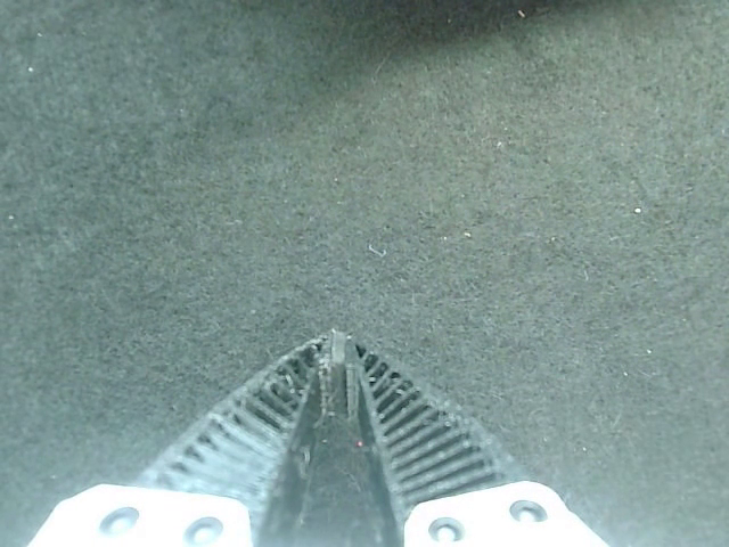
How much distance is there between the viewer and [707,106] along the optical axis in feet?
0.480

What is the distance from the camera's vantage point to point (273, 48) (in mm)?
154

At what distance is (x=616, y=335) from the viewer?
0.143 meters

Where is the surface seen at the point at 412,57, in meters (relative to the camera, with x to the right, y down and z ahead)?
(0.016, -0.061, 0.152)

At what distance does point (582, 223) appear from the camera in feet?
0.477

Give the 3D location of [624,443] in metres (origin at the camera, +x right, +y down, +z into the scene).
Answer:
(0.071, 0.048, 0.140)

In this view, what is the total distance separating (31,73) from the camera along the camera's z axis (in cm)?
15.7

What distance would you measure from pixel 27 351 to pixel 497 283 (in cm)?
13.6

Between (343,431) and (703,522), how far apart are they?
0.100 m

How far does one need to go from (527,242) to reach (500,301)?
0.018 meters

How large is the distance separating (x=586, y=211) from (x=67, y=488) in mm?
165

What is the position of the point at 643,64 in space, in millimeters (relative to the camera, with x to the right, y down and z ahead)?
(81, -58, 148)

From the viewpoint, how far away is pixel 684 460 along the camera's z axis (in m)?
0.139

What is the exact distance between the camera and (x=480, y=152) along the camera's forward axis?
14.9 cm

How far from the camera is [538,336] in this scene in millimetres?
143

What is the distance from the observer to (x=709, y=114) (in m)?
0.146

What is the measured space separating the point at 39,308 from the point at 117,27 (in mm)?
87

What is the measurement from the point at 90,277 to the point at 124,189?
0.027 m
